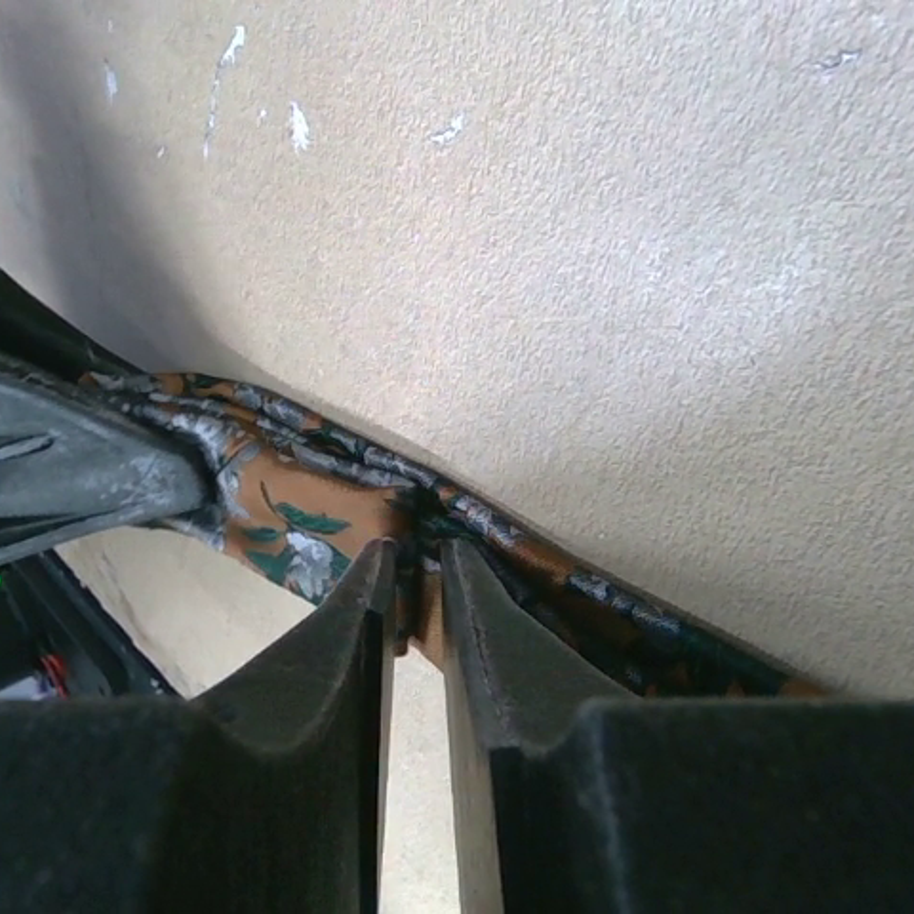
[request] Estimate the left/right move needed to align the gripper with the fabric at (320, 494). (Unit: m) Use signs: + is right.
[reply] -0.019
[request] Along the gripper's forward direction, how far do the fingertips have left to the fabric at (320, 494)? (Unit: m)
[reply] 0.014
